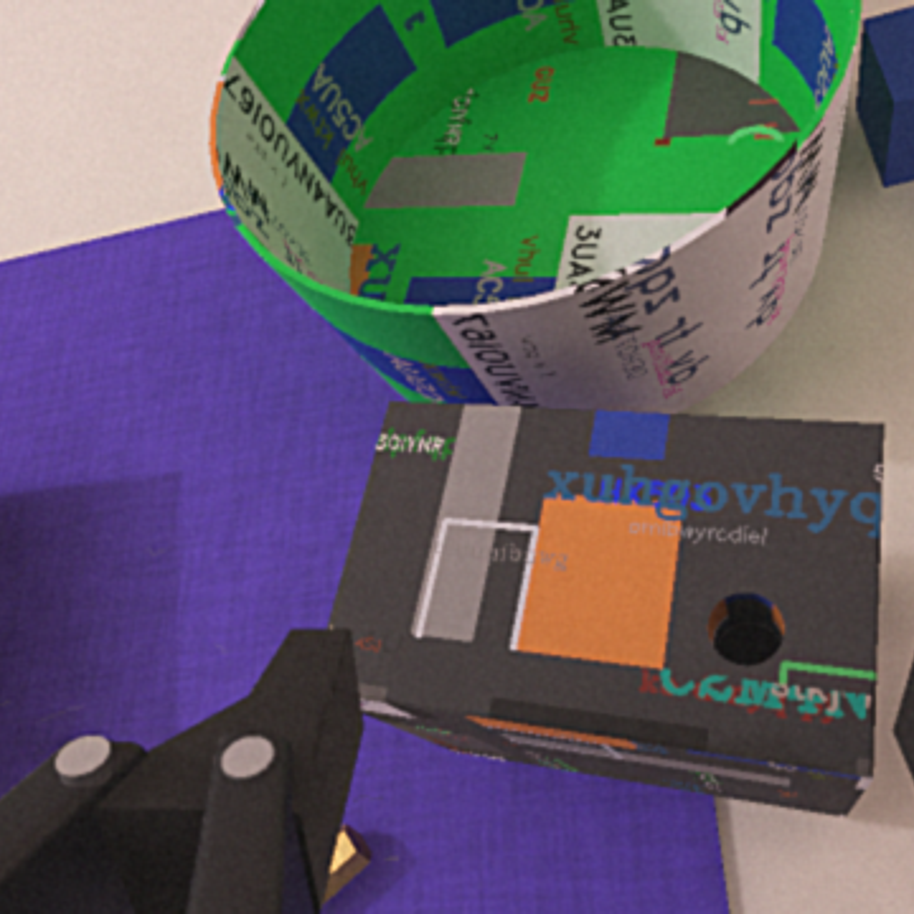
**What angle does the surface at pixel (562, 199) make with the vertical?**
About 90°.

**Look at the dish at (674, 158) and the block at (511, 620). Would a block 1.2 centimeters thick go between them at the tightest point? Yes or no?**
Yes.

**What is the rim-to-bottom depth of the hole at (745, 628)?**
About 1.7 centimeters.

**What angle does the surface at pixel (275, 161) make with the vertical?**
About 4°.

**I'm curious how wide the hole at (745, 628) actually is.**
About 1.0 centimeters.

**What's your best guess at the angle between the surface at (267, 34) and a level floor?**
About 86°.

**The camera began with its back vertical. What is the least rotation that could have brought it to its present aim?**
About 58°.

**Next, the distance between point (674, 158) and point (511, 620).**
About 15.9 centimeters.

